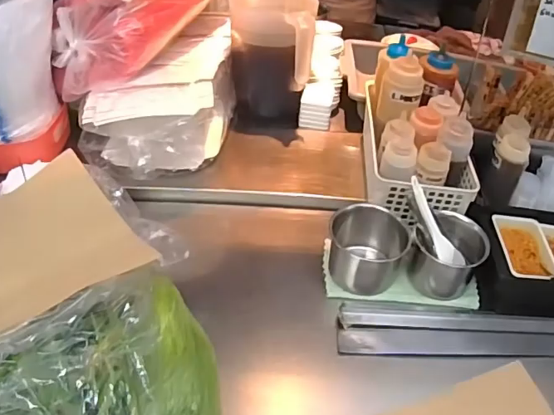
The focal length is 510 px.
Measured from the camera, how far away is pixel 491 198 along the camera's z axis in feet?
2.577

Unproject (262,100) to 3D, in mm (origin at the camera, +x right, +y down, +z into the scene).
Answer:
(-29, -221, 1030)

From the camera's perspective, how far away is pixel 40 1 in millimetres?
773

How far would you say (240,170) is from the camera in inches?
37.30

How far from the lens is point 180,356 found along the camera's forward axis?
21.53 inches

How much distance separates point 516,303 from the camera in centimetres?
73.5

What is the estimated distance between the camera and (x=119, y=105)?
0.779 m

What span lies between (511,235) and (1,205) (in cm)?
82.8

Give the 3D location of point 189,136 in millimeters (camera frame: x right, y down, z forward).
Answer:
(-147, -123, 852)

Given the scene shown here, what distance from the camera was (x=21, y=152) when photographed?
874 mm

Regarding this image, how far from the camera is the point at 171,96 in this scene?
2.613 feet

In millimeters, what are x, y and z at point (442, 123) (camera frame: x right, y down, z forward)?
(267, -144, 800)

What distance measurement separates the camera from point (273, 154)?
3.213ft

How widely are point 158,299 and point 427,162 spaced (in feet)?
1.460
